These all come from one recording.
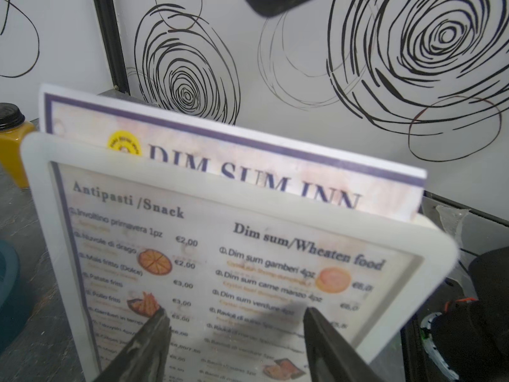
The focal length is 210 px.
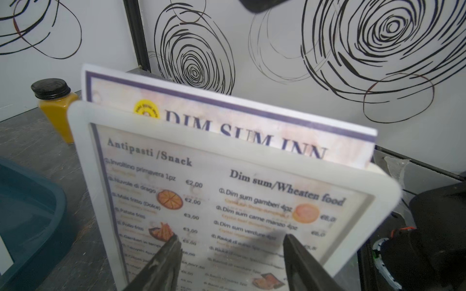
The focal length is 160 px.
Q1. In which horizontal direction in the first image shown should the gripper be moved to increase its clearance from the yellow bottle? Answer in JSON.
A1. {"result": "right"}

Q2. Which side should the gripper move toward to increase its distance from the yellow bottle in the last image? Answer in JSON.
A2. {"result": "right"}

